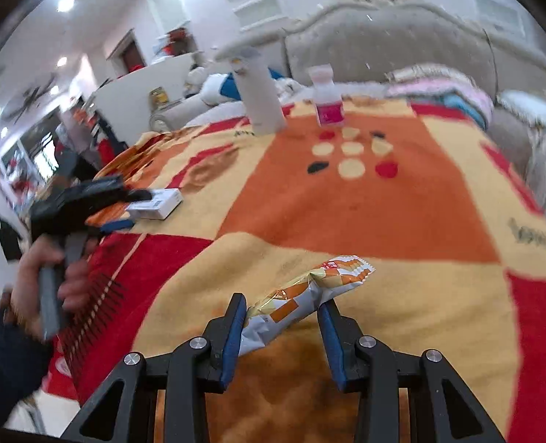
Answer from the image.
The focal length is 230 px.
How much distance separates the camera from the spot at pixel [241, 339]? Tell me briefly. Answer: From where the picture was taken, the spot at pixel [241, 339] is about 89 mm away.
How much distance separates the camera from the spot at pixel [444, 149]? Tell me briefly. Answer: From where the picture was taken, the spot at pixel [444, 149] is about 215 mm away.
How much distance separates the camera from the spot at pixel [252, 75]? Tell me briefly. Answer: From where the picture was taken, the spot at pixel [252, 75] is about 322 mm away.
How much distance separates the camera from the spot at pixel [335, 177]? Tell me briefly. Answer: From where the picture was taken, the spot at pixel [335, 177] is about 229 mm away.
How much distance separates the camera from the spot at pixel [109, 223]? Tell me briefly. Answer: From where the picture was taken, the spot at pixel [109, 223] is about 276 mm away.
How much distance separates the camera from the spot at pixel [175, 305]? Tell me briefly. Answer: From where the picture was taken, the spot at pixel [175, 305] is about 158 mm away.
